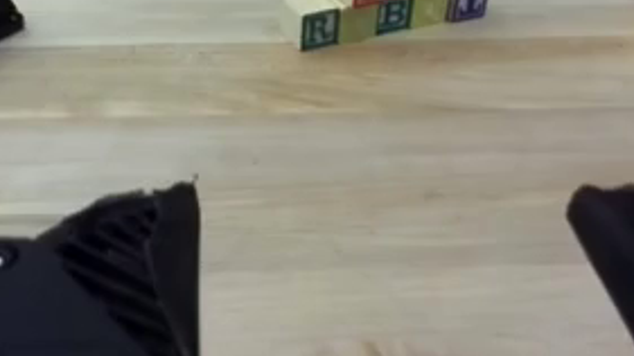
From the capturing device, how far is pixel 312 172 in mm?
473

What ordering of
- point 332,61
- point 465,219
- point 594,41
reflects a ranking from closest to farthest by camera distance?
point 465,219
point 332,61
point 594,41

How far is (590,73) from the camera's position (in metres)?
0.585

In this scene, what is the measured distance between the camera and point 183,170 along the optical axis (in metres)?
0.465

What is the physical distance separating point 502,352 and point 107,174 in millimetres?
226

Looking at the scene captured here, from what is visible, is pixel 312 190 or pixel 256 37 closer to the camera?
pixel 312 190

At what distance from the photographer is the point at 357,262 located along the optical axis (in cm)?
42.0

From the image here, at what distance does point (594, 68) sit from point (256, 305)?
322 mm

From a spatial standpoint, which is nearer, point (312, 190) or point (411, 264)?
point (411, 264)

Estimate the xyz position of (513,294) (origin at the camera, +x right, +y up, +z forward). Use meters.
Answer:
(0.092, -0.055, 0.413)

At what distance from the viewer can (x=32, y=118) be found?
1.616 ft

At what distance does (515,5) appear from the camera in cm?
66.0

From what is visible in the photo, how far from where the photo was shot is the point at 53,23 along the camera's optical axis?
23.20 inches

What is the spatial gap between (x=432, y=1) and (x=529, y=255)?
24.6 centimetres

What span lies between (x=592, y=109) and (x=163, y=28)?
0.296m

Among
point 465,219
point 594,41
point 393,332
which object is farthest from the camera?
point 594,41

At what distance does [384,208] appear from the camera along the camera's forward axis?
1.488ft

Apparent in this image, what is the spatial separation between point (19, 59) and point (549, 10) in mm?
400

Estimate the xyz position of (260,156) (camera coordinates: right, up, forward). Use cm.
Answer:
(-3.4, 1.3, 48.1)

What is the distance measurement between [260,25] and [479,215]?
23.8 cm

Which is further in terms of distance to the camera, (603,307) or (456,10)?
(456,10)

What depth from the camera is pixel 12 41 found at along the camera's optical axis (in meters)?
0.565

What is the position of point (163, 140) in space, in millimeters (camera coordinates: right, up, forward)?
(-93, 22, 487)
